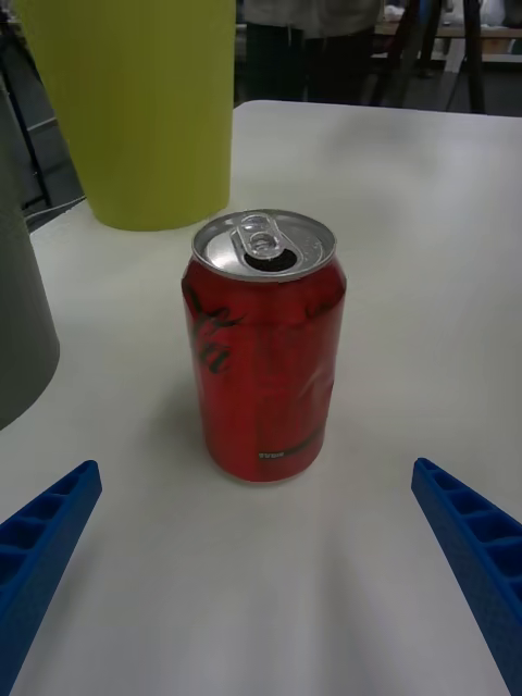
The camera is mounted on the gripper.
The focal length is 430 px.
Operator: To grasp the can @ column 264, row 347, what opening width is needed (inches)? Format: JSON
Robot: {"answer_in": 2.5}
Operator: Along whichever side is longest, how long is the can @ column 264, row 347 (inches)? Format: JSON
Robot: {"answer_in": 5.2}
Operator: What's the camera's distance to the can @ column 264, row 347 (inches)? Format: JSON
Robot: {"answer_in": 6.3}
